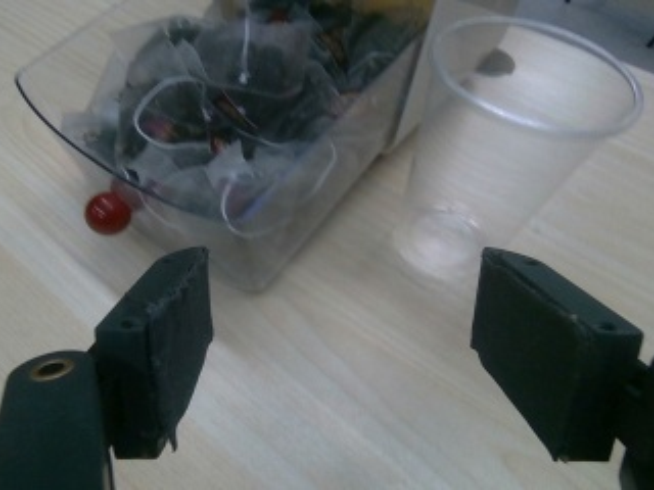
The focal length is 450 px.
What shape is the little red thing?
It is round, like a small ball or bead.
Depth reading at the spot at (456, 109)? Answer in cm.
The estimated depth of the spot at (456, 109) from the camera is 14.1 centimetres.
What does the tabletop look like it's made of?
It looks like pale wood or a wood-grain laminate.
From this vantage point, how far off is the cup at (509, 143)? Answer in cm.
The scene depth at the cup at (509, 143) is 14.0 centimetres.
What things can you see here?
A clear bin of tea bags, a see-through cup, a small red ball-like object and two dark gripper fingers are in view on a table.
